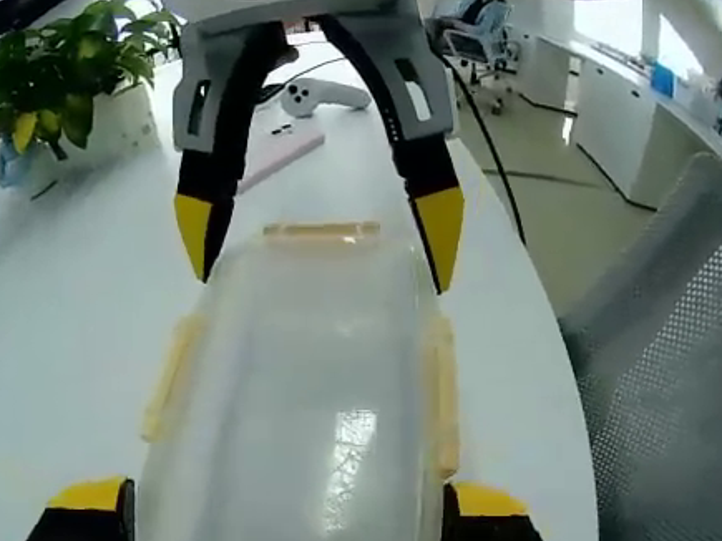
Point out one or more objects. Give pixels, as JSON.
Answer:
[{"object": "clear container", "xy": [306, 427]}]

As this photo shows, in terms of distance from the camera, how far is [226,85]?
0.125 m

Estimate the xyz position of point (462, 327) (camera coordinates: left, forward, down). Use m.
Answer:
(-0.068, 0.225, 0.036)

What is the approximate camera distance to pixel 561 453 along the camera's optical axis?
16.3 centimetres

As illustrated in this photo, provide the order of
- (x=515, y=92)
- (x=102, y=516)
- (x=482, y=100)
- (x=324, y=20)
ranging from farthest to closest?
1. (x=515, y=92)
2. (x=482, y=100)
3. (x=324, y=20)
4. (x=102, y=516)

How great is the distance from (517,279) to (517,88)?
3922 millimetres

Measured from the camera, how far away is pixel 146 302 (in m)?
0.243

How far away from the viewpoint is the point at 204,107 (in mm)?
129

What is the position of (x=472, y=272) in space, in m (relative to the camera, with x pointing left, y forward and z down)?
(-0.085, 0.261, 0.000)

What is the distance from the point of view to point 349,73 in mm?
682

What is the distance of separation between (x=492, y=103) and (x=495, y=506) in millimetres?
3330

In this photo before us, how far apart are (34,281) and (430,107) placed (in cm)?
42.9

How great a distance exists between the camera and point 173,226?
313mm

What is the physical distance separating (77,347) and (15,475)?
12.3 cm

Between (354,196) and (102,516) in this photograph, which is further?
(354,196)

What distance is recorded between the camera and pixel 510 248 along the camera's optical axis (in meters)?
0.282

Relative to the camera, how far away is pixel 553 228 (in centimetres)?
160.3

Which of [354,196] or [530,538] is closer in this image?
[530,538]
